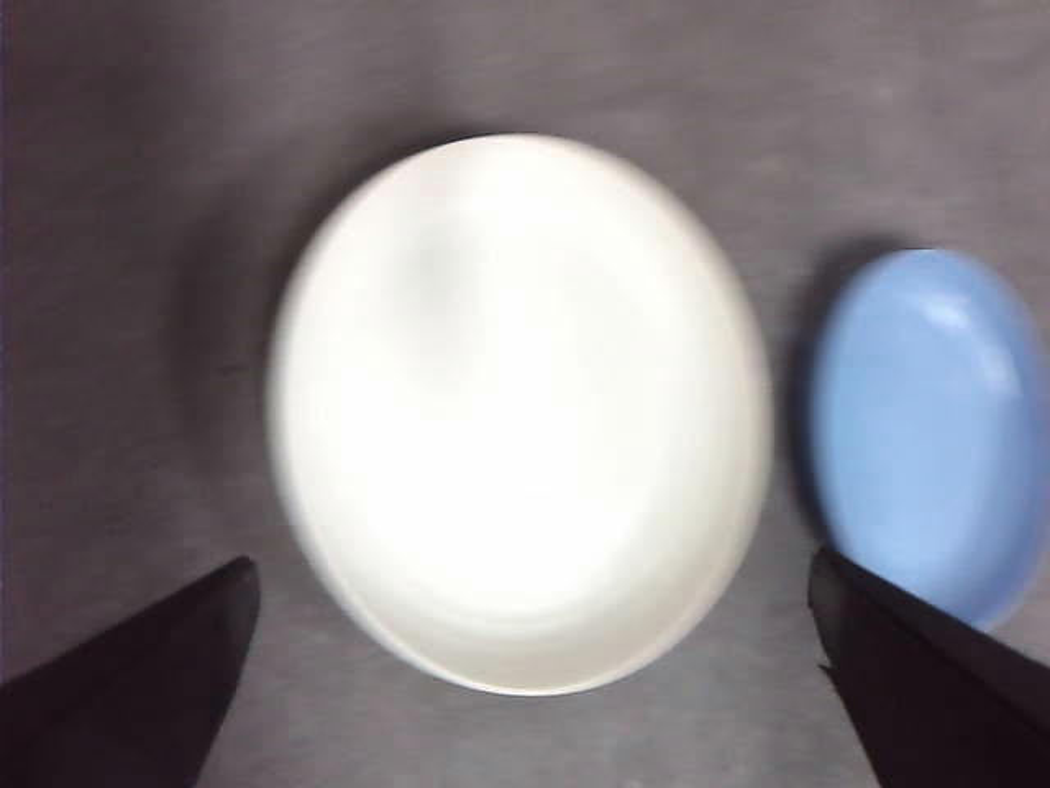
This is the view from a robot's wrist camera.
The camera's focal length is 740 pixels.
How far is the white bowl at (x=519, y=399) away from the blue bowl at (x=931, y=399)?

About 25.1 cm.

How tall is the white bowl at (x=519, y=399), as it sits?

About 2.6 cm.

